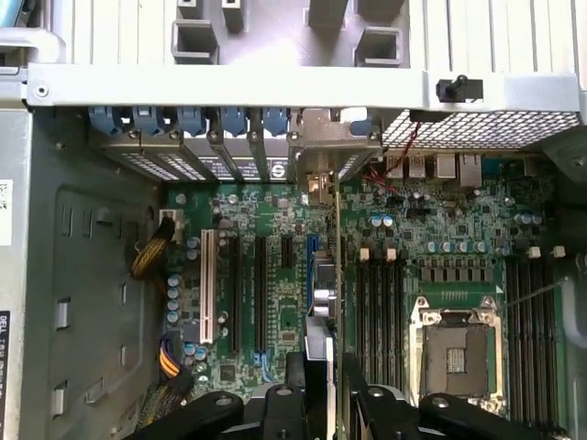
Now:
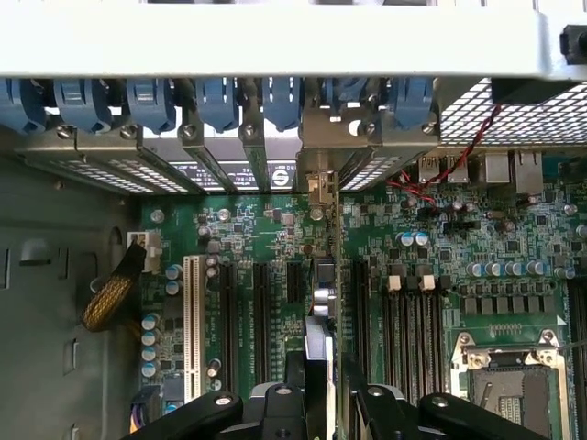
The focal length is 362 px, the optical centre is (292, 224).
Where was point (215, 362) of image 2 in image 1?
[224, 314]
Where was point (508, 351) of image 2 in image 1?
[455, 311]
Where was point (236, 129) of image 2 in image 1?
[245, 134]
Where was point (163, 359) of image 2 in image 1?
[183, 310]
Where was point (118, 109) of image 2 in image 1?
[168, 120]
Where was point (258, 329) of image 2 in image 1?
[257, 289]
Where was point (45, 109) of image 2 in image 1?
[121, 119]
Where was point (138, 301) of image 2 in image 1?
[165, 264]
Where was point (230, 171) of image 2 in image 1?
[239, 165]
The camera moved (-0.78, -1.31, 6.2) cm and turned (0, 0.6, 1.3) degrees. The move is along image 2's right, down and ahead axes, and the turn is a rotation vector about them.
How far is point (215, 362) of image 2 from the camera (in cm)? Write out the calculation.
Match in image 1: (224, 314)
Lens distortion: small
Without the rotation = (224, 314) rotated by (0, -0.6, -1.3) degrees = (222, 316)
Parallax in y = 316 − 362 = -46 px
Pixels from centre = 316 − 224 = 92 px
Depth = (focal length × move down − pixels from centre × move ahead) / parallax = (362 × (-1.31) − 92 × 6.2) / (-46) = (-474.22 − 570.4) / (-46) = -1044.62 / (-46) = 22.7 cm
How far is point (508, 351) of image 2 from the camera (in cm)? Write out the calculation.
Match in image 1: (455, 311)
Lens distortion: small
Without the rotation = (455, 311) rotated by (0, -0.6, -1.3) degrees = (452, 307)
Parallax in x = 452 − 508 = -56 px
Pixels from centre = 452 − 292 = 160 px
Depth = (focal length × move right − pixels from centre × move ahead) / parallax = (362 × (-0.78) − 160 × 6.2) / (-56) = (-282.36 − 992) / (-56) = -1274.36 / (-56) = 22.8 cm
